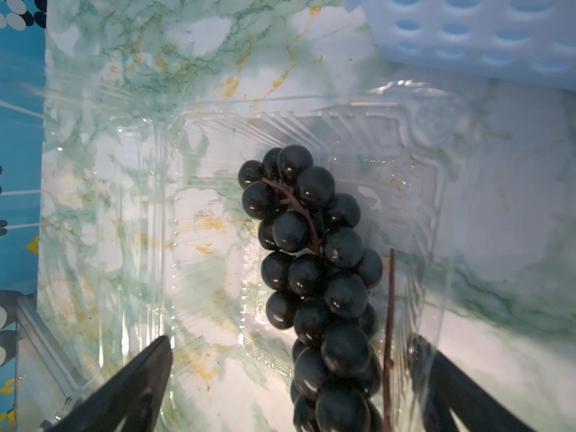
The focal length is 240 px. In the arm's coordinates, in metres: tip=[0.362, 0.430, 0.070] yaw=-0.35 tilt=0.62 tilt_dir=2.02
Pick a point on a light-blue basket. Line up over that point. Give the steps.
Light-blue basket: at (544, 42)
Spot straight below the gripper: (297, 332)
Gap right in the picture ≈ 0.077 m
Gap up in the picture ≈ 0.101 m
Picture right, in the arm's axes = (cos(yaw), sin(yaw)) = (cos(-0.35), sin(-0.35)) = (0.939, -0.343)
Picture up, in the arm's axes = (-sin(yaw), cos(yaw)) = (0.343, 0.939)
Move = gap right × picture right + gap up × picture up = 0.077 × (0.939, -0.343) + 0.101 × (0.343, 0.939) = (0.107, 0.068) m
Goal = tip + move = (0.362, 0.430) + (0.107, 0.068) = (0.469, 0.498) m
Distance to move = √(0.107² + 0.068²) = 0.127 m
Lined up to begin with (within 0.02 m)? 0.127 ≥ 0.02, so no
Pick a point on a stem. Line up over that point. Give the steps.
Stem: at (289, 200)
Spot straight below the gripper: (297, 332)
Gap right in the picture ≈ -0.013 m
Gap up in the picture ≈ 0.055 m
Picture right, in the arm's axes = (cos(yaw), sin(yaw)) = (cos(-0.35), sin(-0.35)) = (0.939, -0.343)
Picture up, in the arm's axes = (-sin(yaw), cos(yaw)) = (0.343, 0.939)
Move = gap right × picture right + gap up × picture up = -0.013 × (0.939, -0.343) + 0.055 × (0.343, 0.939) = (0.007, 0.056) m
Goal = tip + move = (0.362, 0.430) + (0.007, 0.056) = (0.369, 0.486) m
Distance to move = √(0.007² + 0.056²) = 0.056 m
Lined up to begin with (within 0.02 m)? 0.056 ≥ 0.02, so no
